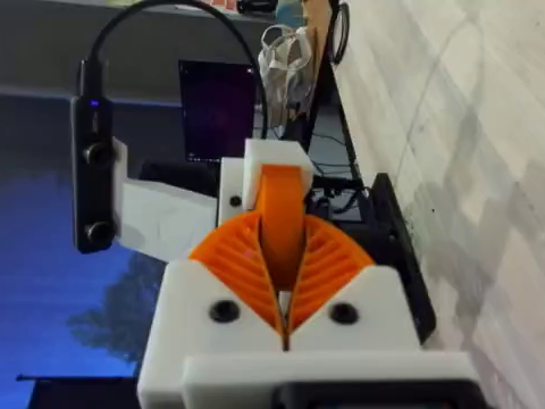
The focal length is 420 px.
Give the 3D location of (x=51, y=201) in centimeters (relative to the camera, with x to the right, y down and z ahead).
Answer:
(-123.0, -1.6, 231.7)

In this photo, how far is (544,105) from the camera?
0.852 ft

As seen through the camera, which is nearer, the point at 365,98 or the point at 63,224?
the point at 365,98

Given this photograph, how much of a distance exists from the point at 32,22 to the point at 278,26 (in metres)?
1.78

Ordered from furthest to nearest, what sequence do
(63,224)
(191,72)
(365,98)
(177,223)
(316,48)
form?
(63,224), (191,72), (316,48), (365,98), (177,223)

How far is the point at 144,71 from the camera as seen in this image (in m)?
2.82

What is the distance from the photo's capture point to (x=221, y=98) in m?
1.91

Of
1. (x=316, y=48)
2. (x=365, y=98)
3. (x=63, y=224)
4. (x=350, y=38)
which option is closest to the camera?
(x=365, y=98)

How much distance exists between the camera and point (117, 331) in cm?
201.3

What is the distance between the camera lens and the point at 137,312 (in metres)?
2.08

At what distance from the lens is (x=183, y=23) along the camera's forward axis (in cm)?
267.5

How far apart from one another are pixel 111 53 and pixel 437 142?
280.2 centimetres

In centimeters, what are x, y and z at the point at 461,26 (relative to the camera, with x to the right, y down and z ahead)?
(16.5, -15.5, 35.9)

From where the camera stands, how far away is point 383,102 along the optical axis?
1.733ft

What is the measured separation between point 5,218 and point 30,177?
284 millimetres

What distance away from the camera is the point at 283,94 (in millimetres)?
1458

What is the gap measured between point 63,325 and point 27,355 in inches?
7.06

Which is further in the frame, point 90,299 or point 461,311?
point 90,299

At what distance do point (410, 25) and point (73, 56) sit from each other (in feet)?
8.69

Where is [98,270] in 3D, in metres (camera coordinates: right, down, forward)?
(-0.898, 0.342, 2.149)

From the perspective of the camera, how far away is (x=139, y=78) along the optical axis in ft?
9.34

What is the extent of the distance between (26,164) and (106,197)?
2463mm

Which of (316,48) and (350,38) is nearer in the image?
(350,38)
